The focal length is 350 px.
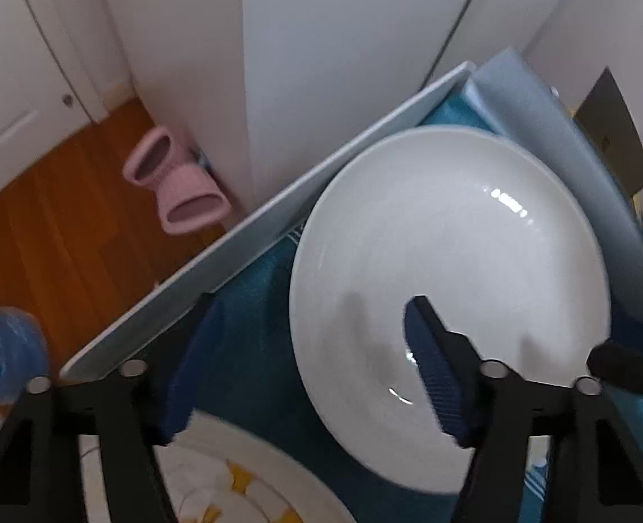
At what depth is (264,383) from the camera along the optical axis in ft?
0.468

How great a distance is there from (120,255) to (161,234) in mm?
130

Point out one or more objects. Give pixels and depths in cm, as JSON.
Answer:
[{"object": "white plate", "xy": [450, 284], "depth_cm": 16.0}, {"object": "blue cloth", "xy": [253, 335], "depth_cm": 14.8}]

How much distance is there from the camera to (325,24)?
0.688 feet

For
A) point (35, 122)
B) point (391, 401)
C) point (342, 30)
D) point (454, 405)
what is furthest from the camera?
point (35, 122)

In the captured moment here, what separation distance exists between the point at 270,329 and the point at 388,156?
3.62 inches

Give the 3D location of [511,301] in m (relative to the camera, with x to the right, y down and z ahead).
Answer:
(0.101, 0.024, 0.164)

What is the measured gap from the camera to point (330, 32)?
0.222 meters

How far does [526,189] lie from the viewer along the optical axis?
0.161 m

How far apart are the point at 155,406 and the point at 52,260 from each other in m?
0.988

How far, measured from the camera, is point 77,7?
19.75 inches

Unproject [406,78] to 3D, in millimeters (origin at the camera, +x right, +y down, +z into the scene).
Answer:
(112, -232, 392)

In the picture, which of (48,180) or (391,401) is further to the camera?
(48,180)

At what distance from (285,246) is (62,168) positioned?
1060mm

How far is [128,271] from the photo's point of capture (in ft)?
2.626

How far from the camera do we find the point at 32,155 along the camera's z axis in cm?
76.1

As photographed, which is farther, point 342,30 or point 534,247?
point 342,30

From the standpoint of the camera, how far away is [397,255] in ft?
0.507
